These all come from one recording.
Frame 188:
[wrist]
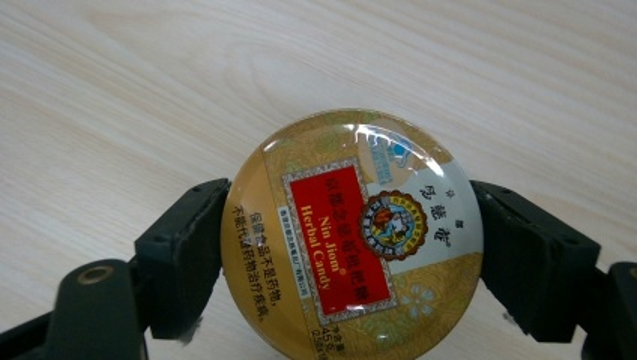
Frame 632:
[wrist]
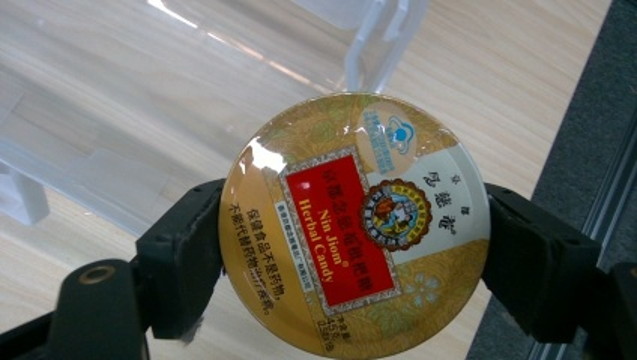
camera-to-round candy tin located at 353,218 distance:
7.8 cm.
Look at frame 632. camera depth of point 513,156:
26.8 cm.
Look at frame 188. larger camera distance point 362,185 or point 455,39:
Point 455,39.
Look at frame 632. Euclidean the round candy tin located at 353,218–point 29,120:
27.4 cm.
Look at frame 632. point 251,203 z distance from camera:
7.9 cm.
